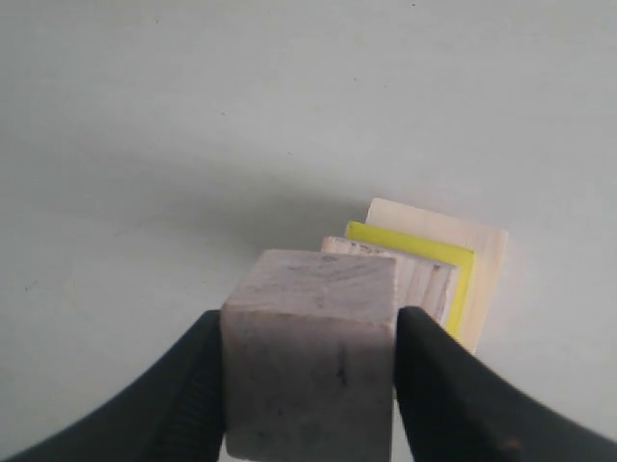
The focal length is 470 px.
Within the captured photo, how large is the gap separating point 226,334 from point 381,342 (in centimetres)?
3.4

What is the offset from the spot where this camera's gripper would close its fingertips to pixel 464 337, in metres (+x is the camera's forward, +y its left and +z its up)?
(0.144, -0.085, -0.035)

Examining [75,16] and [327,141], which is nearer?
[327,141]

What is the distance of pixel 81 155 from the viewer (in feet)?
1.572

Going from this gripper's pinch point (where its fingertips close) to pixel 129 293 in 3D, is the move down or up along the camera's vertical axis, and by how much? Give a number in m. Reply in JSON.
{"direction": "down", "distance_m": 0.041}

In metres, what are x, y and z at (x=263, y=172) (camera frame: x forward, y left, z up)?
(0.406, 0.037, 0.034)

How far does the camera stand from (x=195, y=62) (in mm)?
440

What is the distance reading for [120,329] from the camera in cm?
44.5

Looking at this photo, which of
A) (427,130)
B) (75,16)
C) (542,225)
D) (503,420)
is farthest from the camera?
(75,16)

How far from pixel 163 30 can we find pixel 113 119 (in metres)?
0.099

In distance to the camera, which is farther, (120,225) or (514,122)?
(120,225)

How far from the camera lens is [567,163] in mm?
326

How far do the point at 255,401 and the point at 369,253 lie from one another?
0.264 feet

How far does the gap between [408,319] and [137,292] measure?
38.2 cm

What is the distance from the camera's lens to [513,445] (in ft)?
0.208

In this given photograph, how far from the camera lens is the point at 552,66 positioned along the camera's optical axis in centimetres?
33.4

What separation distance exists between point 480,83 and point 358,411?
12.10 inches

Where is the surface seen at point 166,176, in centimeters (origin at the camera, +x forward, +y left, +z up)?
(44.1, 13.0, 3.3)

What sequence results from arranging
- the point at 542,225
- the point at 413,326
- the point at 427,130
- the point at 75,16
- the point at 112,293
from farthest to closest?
the point at 75,16 > the point at 112,293 > the point at 427,130 > the point at 542,225 > the point at 413,326

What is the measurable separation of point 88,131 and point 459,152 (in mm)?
357

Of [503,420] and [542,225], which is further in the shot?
[542,225]

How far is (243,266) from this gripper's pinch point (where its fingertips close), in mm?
291

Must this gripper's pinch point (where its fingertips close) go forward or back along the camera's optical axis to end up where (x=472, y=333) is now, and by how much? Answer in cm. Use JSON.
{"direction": "forward", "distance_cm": 14.4}

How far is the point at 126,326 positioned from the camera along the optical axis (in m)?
0.443

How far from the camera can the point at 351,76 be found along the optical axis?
0.385 meters

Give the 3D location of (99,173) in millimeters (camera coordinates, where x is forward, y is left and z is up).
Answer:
(469, 203, 38)

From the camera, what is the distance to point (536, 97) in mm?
336
